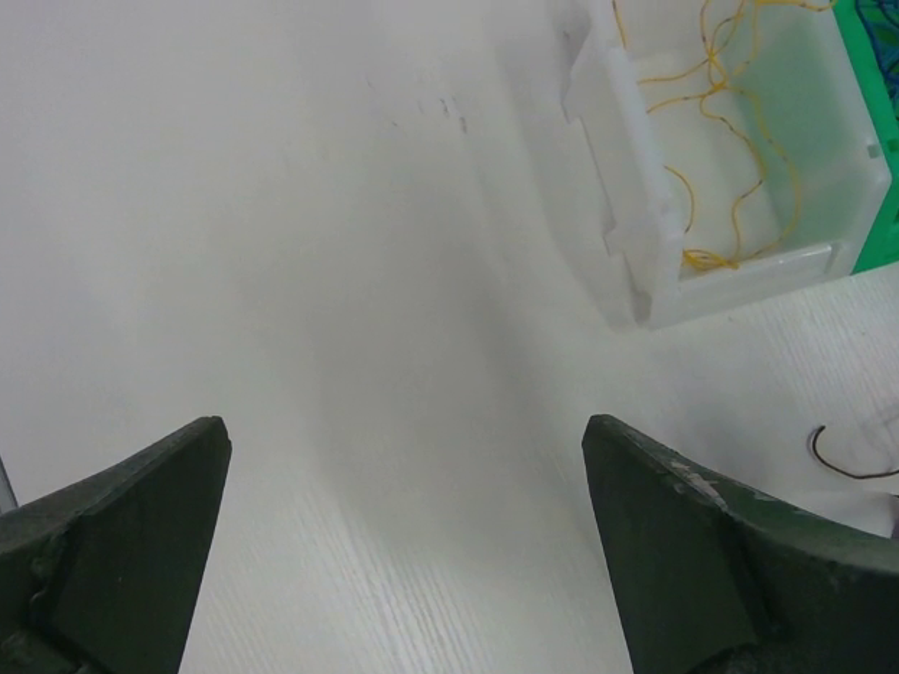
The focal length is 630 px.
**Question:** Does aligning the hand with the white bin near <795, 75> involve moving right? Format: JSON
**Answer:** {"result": true}

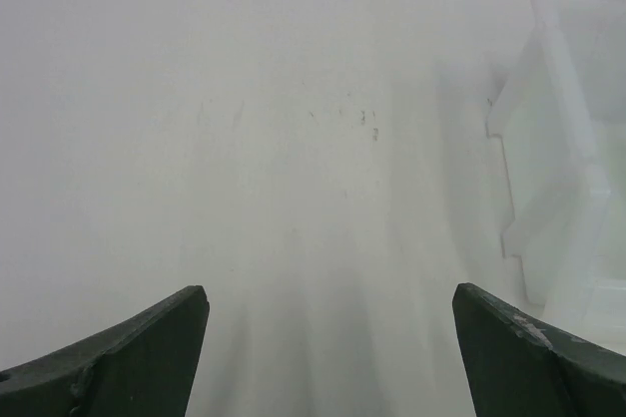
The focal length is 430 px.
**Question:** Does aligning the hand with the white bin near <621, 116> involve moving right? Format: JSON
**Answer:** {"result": true}

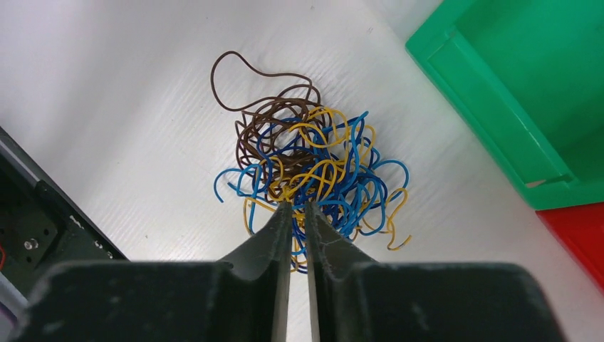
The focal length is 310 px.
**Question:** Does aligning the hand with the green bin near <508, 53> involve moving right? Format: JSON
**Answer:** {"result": true}

